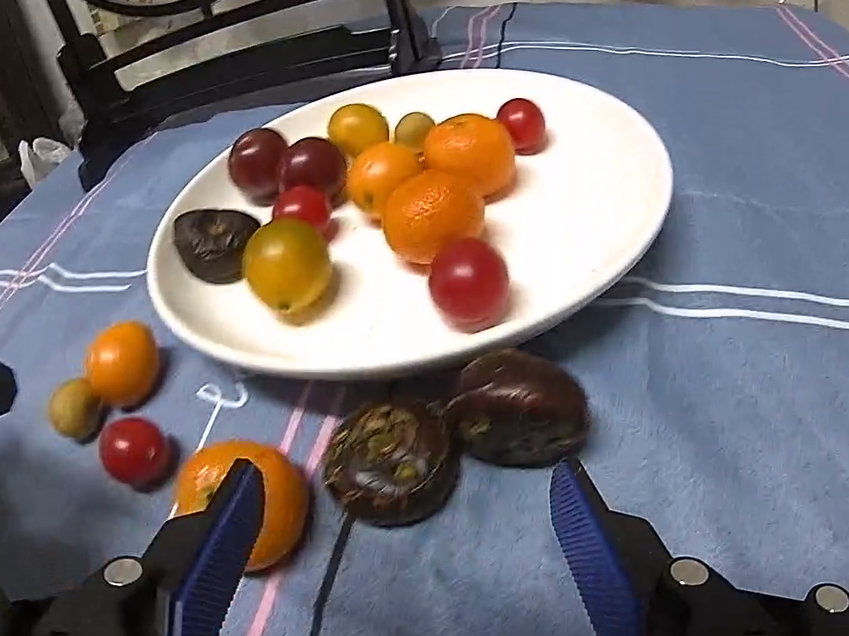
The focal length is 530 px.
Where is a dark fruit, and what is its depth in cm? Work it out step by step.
Location: (391, 461)
Endpoints: (360, 409), (421, 521)
Apparent size = sqrt((421 - 360)**2 + (521 - 409)**2) = 128 px
Physical size ~ 4.0 cm
Depth = focal length * physical size / apparent size = 530 * 4.0 / 128 = 16.6 cm
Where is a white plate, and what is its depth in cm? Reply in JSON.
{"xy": [612, 261], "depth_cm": 17.2}
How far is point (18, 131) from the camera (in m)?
1.16
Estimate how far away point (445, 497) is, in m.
0.16
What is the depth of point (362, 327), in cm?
21.5
